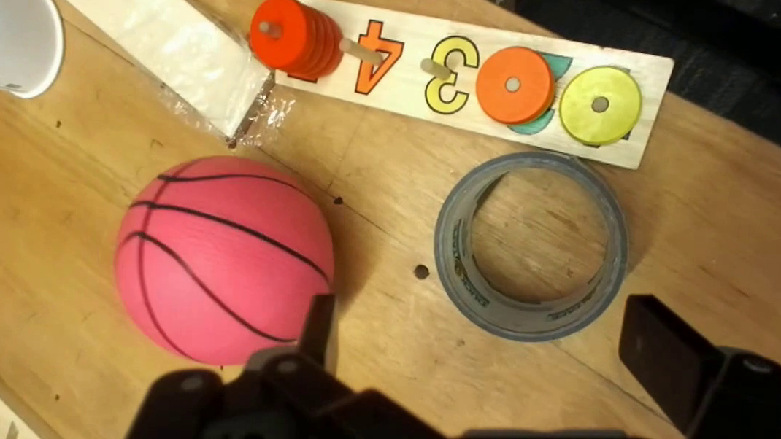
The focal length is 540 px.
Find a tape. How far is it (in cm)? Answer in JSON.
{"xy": [458, 254], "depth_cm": 28.9}
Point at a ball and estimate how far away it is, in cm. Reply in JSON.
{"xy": [225, 261], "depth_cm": 25.9}
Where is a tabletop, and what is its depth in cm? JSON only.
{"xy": [51, 193], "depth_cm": 44.7}
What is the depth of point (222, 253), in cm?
25.8
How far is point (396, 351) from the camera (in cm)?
34.4
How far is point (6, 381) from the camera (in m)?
0.514
